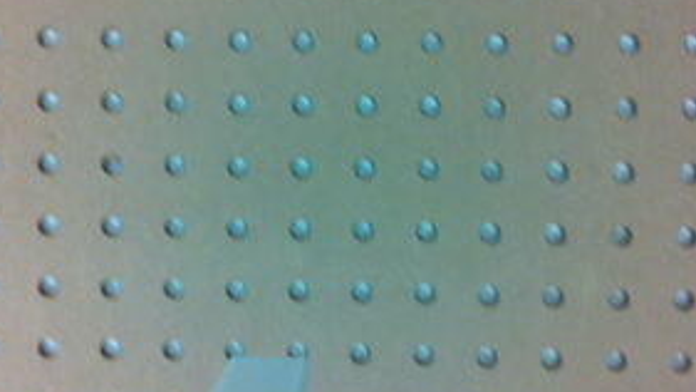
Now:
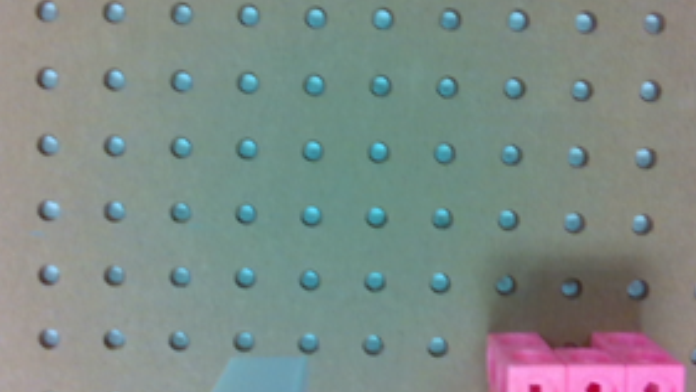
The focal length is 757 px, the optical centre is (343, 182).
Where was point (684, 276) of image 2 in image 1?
out of view
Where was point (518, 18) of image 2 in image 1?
[688, 236]
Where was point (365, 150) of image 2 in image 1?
[540, 360]
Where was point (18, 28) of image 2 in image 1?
[212, 247]
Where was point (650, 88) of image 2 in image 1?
out of view
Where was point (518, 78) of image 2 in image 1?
[690, 293]
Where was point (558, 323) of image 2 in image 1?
out of view
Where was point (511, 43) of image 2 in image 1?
[682, 260]
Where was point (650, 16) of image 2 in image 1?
out of view
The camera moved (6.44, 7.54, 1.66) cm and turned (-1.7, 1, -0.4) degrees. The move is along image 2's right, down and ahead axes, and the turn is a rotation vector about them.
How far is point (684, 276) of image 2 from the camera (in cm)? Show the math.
In image 1: out of view, so can't triangulate
Depth by eye ~ 29.5 cm
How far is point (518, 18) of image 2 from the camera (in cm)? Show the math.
In image 1: (688, 236)
Lens distortion: small
Without the rotation = (688, 236) rotated by (1.7, -1, 0.4) degrees = (671, 215)
Disparity in y = 215 - 18 = 197 px
Pixels from centre = 215 - 182 = 33 px
Depth = (focal length * move down - pixels from centre * move ahead) / disparity = (757 * 7.54 - 33 * 1.66) / 197 = (5707.78 - 54.78) / 197 = 5653 / 197 = 28.7 cm
